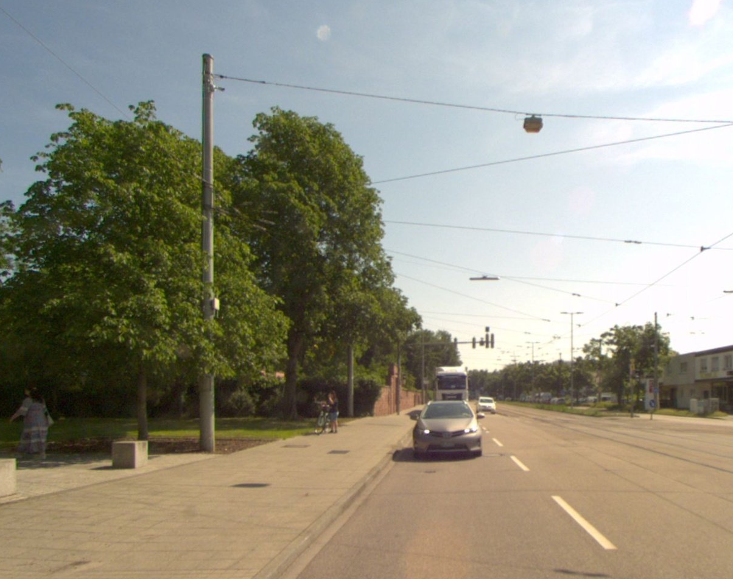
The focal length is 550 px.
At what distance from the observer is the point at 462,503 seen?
797 centimetres

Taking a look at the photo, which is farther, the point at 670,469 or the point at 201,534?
the point at 670,469

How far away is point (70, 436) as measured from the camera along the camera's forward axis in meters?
19.2

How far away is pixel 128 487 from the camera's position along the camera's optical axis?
9716mm

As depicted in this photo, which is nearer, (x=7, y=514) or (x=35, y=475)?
(x=7, y=514)

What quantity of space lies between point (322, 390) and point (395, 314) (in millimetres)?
6907

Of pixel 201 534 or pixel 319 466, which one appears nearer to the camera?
pixel 201 534

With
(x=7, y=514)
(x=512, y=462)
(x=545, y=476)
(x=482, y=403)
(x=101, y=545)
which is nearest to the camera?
(x=101, y=545)

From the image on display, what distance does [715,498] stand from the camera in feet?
25.6

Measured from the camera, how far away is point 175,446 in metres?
16.4

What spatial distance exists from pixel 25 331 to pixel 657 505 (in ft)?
42.3

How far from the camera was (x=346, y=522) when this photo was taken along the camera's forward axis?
7268 millimetres

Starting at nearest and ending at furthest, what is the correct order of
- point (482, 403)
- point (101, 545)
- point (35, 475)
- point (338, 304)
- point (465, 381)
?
point (101, 545), point (35, 475), point (338, 304), point (465, 381), point (482, 403)

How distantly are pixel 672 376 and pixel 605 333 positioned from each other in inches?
408

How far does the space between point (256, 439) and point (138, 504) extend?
1027 cm

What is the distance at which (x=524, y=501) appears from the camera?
25.5 ft

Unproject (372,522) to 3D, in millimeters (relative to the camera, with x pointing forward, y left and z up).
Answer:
(7122, -76, -3126)

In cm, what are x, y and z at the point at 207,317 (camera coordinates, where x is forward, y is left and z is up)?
(1498, 387, -81)

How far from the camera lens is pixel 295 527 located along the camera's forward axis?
6.73 m

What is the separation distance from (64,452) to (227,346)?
4.87 meters

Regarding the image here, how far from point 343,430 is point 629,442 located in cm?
1123

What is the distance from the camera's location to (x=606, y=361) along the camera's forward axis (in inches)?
2693

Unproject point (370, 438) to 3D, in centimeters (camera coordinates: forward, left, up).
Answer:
(1929, -18, -528)
